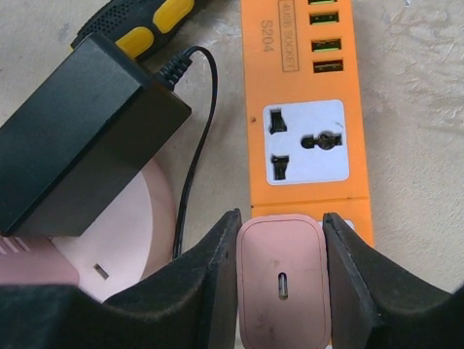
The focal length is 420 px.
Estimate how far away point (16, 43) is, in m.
0.225
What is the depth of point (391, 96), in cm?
20.7
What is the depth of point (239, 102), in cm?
21.1
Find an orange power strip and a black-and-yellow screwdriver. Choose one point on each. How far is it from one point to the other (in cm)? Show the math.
Orange power strip: pixel (305, 126), depth ≈ 17.5 cm
Black-and-yellow screwdriver: pixel (139, 19), depth ≈ 19.1 cm
Offset in the image plane ≈ 9.0 cm
Depth offset = 19.1 - 17.5 = 1.6 cm
Distance = sqrt(offset in the image plane^2 + depth offset^2) = sqrt(9.0^2 + 1.6^2) = 9.1 cm
